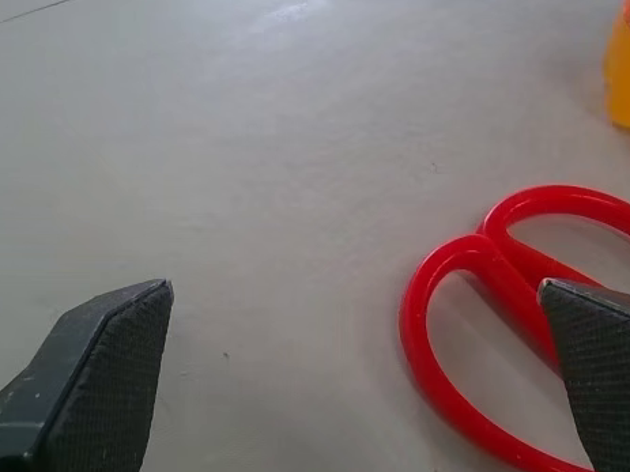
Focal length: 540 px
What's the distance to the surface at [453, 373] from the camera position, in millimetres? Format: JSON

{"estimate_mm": 119}

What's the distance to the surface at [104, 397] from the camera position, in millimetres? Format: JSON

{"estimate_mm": 67}

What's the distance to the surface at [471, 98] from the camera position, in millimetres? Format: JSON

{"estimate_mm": 190}

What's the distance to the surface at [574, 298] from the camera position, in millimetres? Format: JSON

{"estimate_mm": 89}

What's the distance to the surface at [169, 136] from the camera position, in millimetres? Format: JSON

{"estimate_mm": 166}

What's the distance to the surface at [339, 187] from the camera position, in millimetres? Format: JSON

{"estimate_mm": 156}

